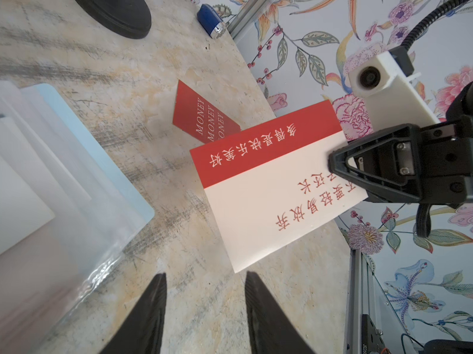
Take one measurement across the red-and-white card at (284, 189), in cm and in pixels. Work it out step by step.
Actual size ≈ 8.9 cm
Edges: (260, 124), (301, 236)
Size in pixels = √((301 - 260)² + (236 - 124)²) = 119 px
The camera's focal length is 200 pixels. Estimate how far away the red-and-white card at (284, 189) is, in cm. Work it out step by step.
Distance = focal length · actual size / size in pixels = 200 · 8.9 / 119 = 15.0 cm
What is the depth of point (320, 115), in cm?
17.5
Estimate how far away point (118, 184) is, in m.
0.18
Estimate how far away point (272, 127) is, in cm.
16.3
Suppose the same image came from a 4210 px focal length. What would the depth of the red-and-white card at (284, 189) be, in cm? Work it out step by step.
Distance = focal length · actual size / size in pixels = 4210 · 8.9 / 119 = 314.9 cm
